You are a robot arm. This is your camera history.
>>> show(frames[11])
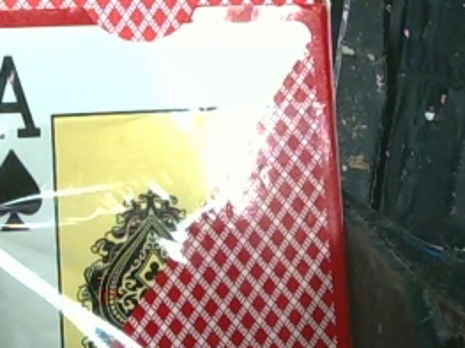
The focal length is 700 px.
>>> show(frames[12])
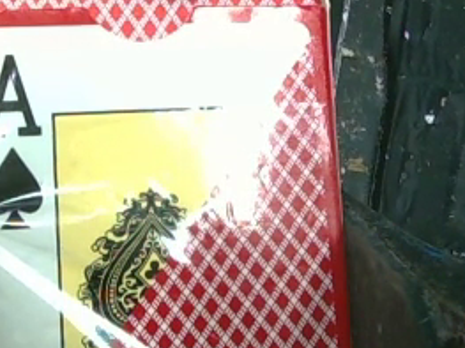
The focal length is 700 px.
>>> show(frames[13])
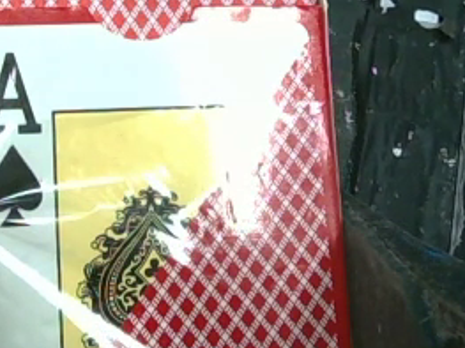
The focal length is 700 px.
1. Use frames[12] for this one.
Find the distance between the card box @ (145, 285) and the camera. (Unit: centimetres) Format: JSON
{"estimate_cm": 11.1}
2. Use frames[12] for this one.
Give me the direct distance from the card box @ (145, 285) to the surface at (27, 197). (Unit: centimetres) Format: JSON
{"estimate_cm": 2.3}
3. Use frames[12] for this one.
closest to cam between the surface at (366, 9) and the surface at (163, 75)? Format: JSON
{"estimate": "surface at (163, 75)"}
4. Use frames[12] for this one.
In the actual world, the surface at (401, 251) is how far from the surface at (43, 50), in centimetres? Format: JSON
{"estimate_cm": 6.3}
